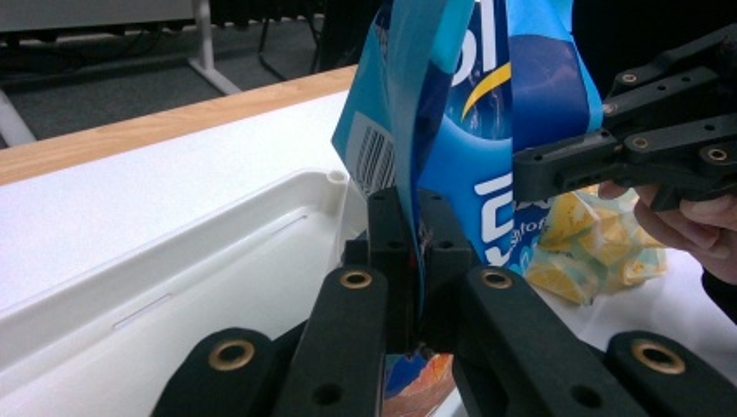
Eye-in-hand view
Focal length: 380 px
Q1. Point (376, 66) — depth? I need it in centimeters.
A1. I'd say 11.8 centimeters.

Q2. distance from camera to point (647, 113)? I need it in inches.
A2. The camera is 6.1 inches from point (647, 113).

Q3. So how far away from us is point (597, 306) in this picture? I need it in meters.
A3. The depth is 0.307 meters.

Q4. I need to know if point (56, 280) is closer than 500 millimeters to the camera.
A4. Yes.

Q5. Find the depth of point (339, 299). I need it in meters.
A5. 0.068 meters from the camera.

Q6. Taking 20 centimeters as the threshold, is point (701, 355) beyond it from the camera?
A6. Yes.

